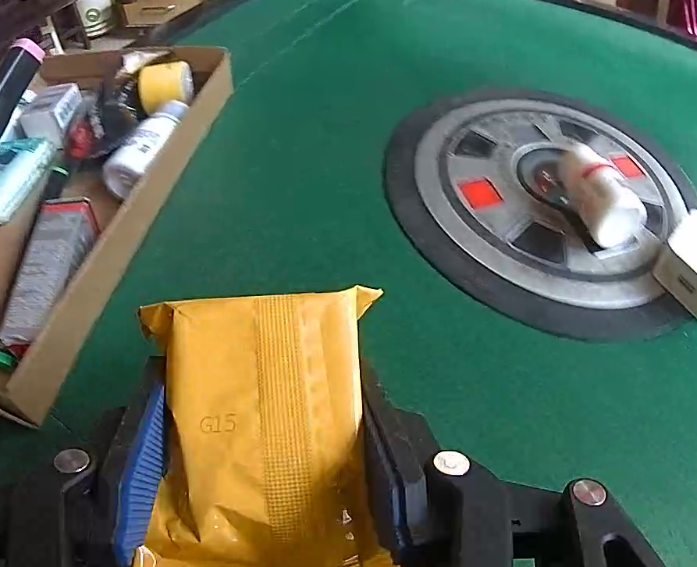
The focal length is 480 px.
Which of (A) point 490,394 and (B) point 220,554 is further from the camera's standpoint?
(A) point 490,394

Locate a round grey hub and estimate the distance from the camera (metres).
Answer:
(544, 207), 0.261 metres

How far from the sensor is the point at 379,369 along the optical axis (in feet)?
0.660

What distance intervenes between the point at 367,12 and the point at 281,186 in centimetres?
30.8

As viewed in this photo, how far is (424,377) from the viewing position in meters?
0.199

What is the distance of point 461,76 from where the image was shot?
36.3 cm

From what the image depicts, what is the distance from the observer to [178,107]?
280 mm

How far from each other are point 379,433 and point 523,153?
0.254 metres

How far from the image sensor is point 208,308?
0.107 meters

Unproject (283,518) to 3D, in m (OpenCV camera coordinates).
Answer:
(-0.011, 0.047, 0.088)

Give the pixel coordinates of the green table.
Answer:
(692, 449)

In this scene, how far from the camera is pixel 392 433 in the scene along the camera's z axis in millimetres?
90

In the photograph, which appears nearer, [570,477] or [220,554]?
[220,554]

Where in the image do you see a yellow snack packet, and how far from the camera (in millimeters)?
(263, 433), 94 millimeters

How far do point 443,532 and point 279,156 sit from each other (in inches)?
10.41

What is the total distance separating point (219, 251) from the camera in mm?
246

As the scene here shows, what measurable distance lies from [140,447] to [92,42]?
3.126 metres

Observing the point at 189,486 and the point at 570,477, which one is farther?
the point at 570,477

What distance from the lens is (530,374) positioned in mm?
198

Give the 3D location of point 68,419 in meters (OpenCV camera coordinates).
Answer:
(-0.122, 0.064, 0.182)

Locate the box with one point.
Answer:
(115,269)
